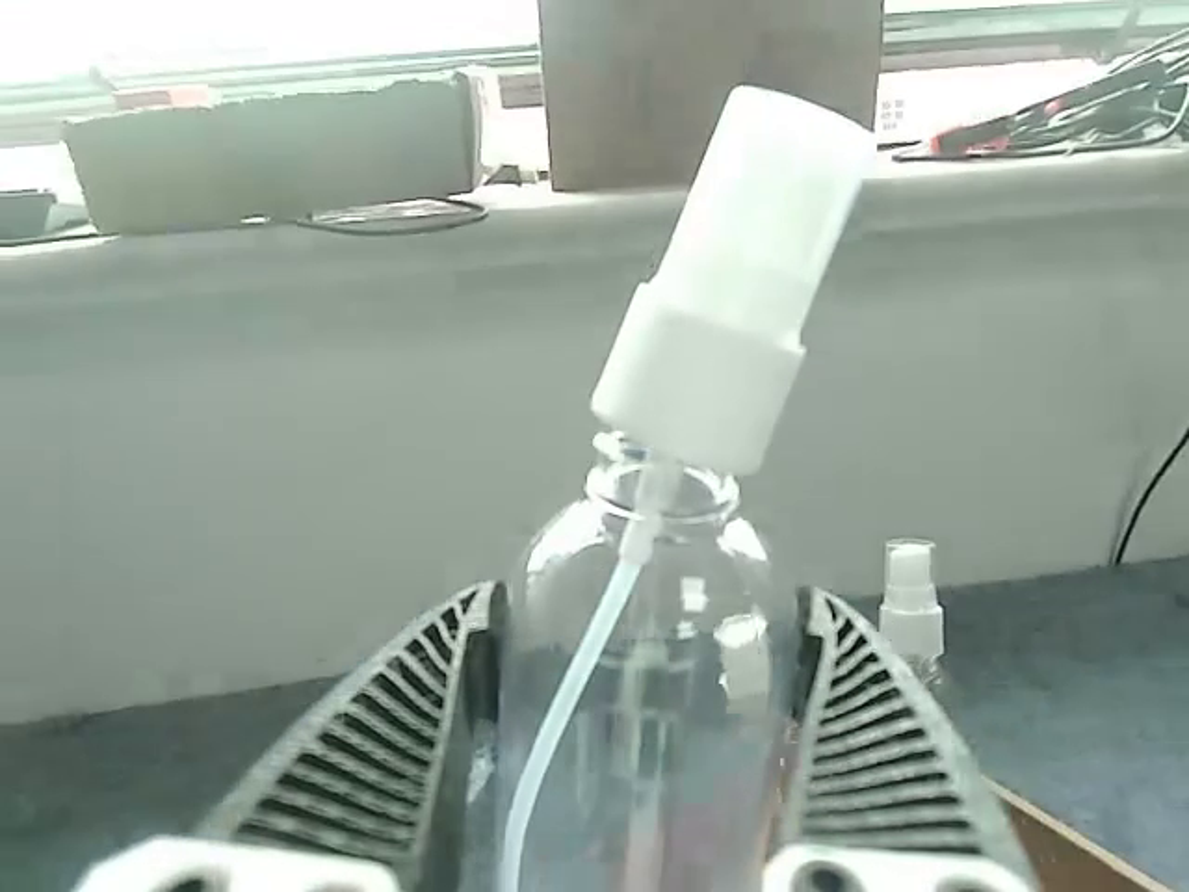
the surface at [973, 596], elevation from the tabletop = 0.000 m.
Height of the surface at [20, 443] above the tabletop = 0.170 m.
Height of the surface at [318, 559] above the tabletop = 0.078 m.
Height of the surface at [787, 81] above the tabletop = 0.308 m.
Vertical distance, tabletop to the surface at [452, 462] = 0.129 m.
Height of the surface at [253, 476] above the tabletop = 0.135 m.
